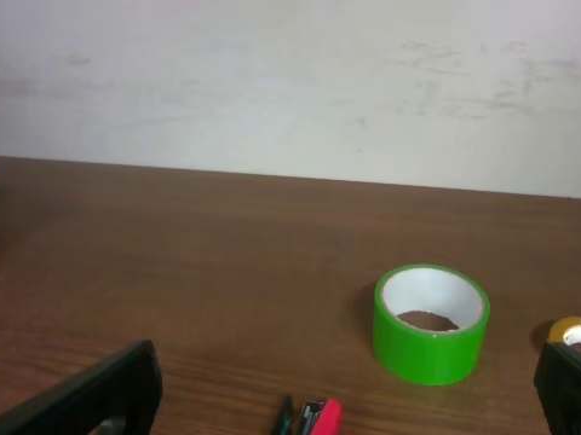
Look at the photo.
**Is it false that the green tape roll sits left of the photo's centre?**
Yes.

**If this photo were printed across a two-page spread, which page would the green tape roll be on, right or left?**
Right.

